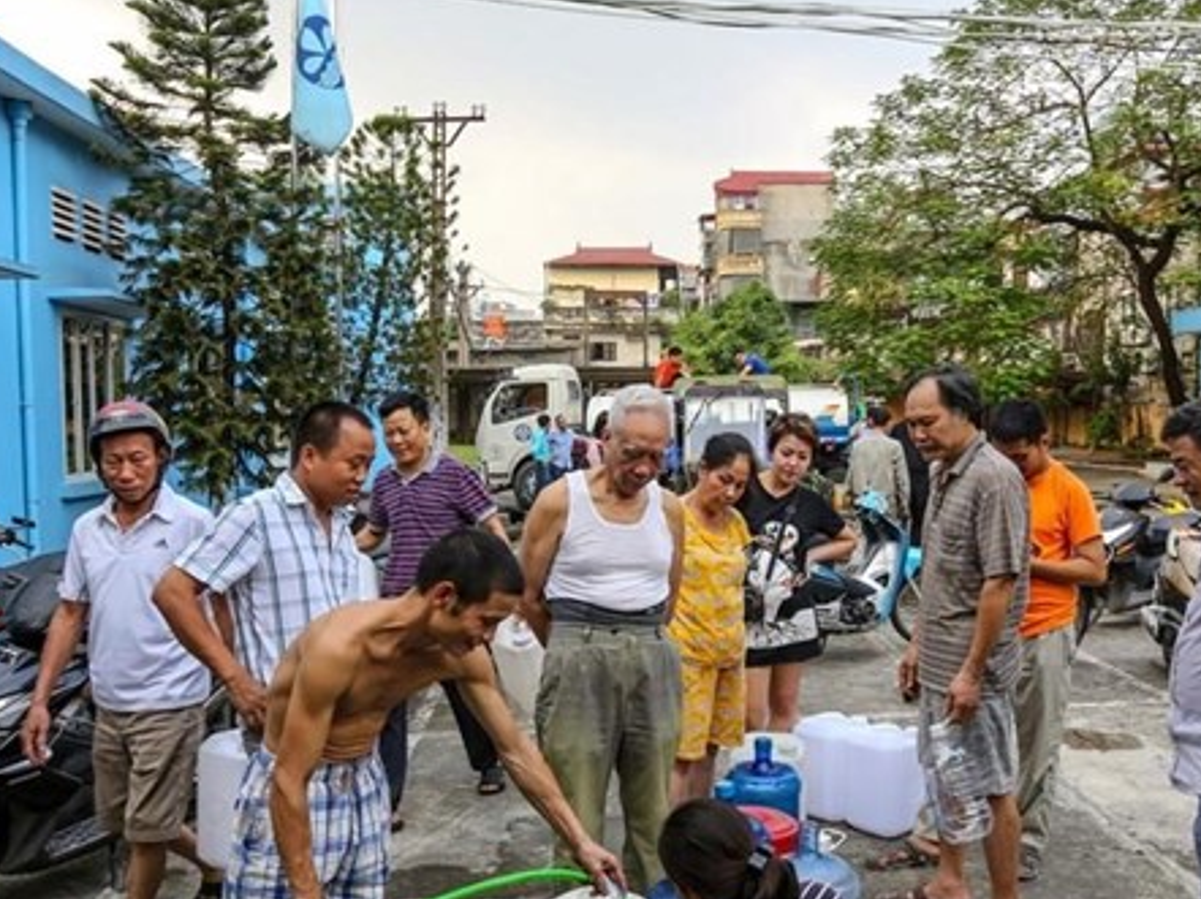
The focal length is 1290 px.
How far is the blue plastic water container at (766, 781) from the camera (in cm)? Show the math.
Edge pixels: (761, 734), (761, 806)
Physical size ~ 23.1 cm
Apparent size = 806 - 734 = 72 px
Depth = focal length * physical size / apparent size = 1290 * 23.1 / 72 = 413.9 cm
